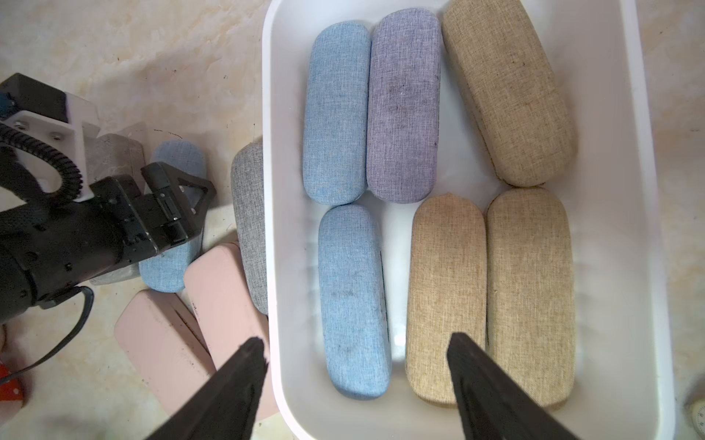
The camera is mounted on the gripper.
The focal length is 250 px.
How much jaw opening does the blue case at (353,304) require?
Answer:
5.9 centimetres
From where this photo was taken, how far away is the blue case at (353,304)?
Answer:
21.5 centimetres
